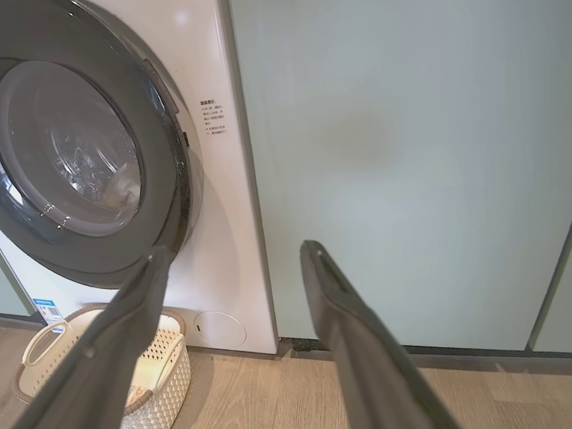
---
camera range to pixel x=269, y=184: 465mm
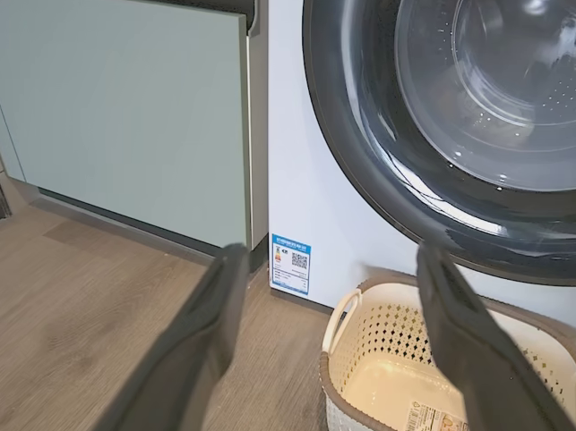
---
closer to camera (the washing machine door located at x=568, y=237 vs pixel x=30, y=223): the washing machine door located at x=568, y=237
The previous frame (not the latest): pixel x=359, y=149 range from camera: 445mm
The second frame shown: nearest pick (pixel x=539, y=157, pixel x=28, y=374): pixel x=539, y=157
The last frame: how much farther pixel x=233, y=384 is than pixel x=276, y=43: 170mm
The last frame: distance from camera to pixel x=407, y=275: 616mm
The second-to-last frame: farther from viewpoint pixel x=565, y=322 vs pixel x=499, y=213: pixel x=565, y=322
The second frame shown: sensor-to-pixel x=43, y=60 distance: 700mm
